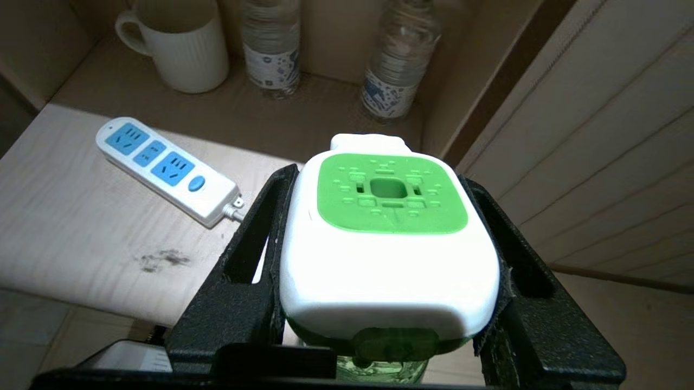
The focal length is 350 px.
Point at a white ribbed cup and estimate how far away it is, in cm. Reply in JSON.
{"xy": [181, 41], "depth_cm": 38.8}
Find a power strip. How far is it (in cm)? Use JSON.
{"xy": [162, 166], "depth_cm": 37.4}
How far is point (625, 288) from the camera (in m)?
1.185
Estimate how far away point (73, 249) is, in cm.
35.4
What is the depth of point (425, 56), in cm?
36.9
